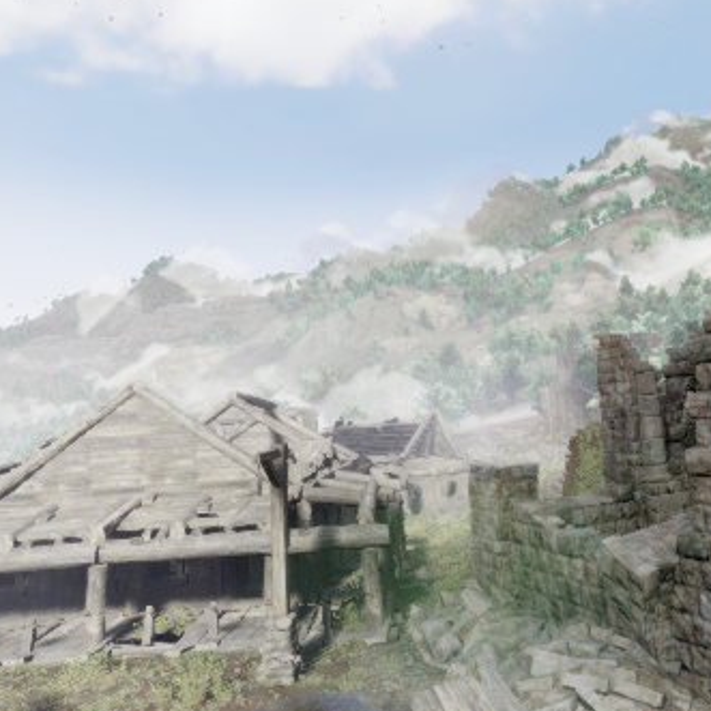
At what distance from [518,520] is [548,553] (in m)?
1.22

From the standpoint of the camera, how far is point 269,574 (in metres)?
17.8

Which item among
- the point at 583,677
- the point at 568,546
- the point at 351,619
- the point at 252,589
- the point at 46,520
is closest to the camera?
the point at 583,677

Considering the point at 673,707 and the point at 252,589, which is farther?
the point at 252,589

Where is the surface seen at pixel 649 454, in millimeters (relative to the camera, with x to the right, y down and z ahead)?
(8249, 2754, 18332)

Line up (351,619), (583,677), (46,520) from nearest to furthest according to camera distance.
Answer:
(583,677)
(351,619)
(46,520)

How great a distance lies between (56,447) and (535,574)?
45.4 ft

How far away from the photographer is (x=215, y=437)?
20.8 meters

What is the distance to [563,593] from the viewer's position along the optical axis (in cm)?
1473

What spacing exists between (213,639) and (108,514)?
4.42 m

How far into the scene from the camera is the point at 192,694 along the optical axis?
15152mm

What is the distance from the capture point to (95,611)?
18.1 meters

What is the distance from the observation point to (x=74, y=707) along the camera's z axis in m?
15.3

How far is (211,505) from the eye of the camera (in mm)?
19554

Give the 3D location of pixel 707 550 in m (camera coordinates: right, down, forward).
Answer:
(5.98, 3.30, 11.11)

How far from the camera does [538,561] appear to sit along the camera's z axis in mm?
15589

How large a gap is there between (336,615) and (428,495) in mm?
24997

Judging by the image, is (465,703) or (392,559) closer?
(465,703)

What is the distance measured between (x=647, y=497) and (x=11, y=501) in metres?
17.8

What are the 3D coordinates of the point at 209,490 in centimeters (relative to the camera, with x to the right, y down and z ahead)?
(-389, 375, 2071)

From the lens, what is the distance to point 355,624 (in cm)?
1729

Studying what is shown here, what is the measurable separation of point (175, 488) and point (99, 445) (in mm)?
2509
